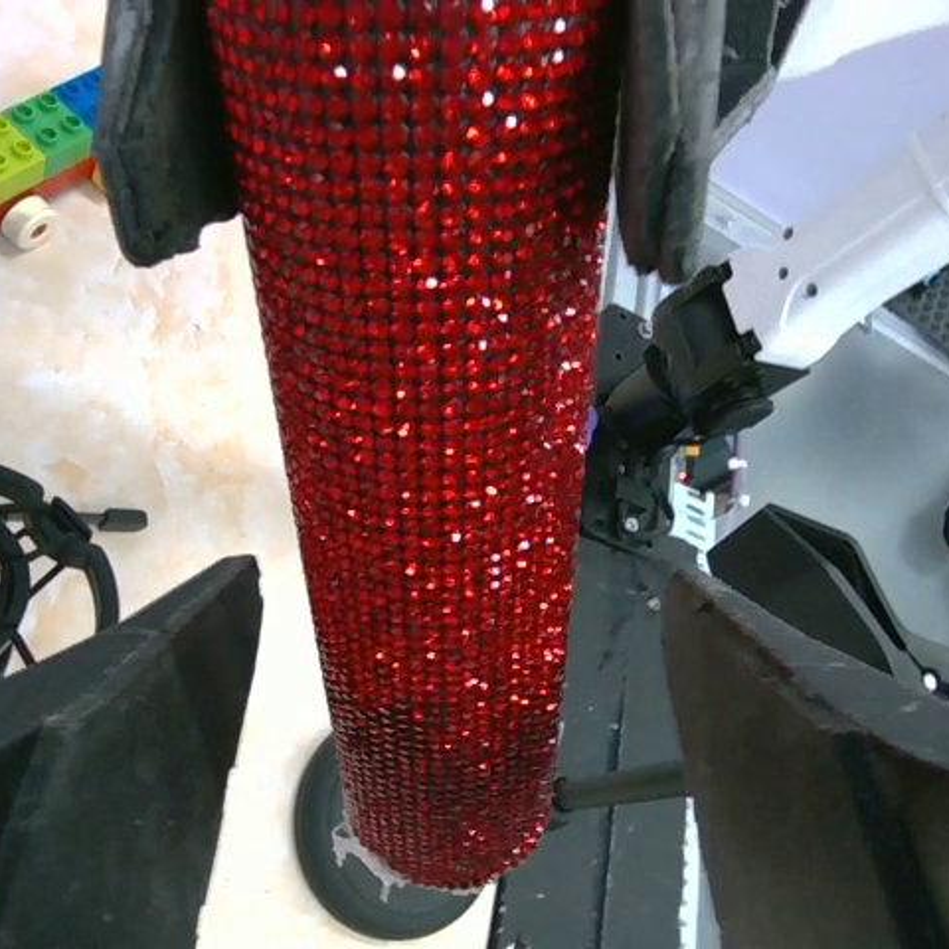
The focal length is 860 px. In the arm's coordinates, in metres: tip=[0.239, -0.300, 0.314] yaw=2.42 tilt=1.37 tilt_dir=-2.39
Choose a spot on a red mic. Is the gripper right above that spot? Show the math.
Red mic: at (418, 109)
Where the gripper would land: (176, 789)
Offset right in the image ≈ -0.042 m, ignoring height (the point only appears right of the landing spot because of the viewpoint)
Offset up in the image ≈ 0.006 m
Image right, in the arm's axes = (cos(yaw), sin(yaw)) = (cos(2.42), sin(2.42)) = (-0.751, 0.661)
Image up, in the arm's axes = (-sin(yaw), cos(yaw)) = (-0.661, -0.751)
Move = offset right · image right + offset up · image up = -0.042 · (-0.751, 0.661) + 0.006 · (-0.661, -0.751) = (0.028, -0.032) m
Target = tip + move = (0.239, -0.300) + (0.028, -0.032) = (0.267, -0.332) m
Length of the move = √(0.028² + (-0.032)²) = 0.043 m
Lined up (within 0.02 m)? 0.043 ≥ 0.02, so no
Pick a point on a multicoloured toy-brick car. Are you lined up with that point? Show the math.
Multicoloured toy-brick car: at (16, 157)
Where the gripper would land: (176, 789)
Offset right in the image ≈ -0.130 m
Offset up in the image ≈ 0.284 m
Image right, in the arm's axes = (cos(yaw), sin(yaw)) = (cos(2.42), sin(2.42)) = (-0.751, 0.661)
Image up, in the arm's axes = (-sin(yaw), cos(yaw)) = (-0.661, -0.751)
Move = offset right · image right + offset up · image up = -0.130 · (-0.751, 0.661) + 0.284 · (-0.661, -0.751) = (-0.090, -0.299) m
Target = tip + move = (0.239, -0.300) + (-0.090, -0.299) = (0.149, -0.599) m
Length of the move = √((-0.090)² + (-0.299)²) = 0.312 m
Lined up (within 0.02 m)? 0.312 ≥ 0.02, so no
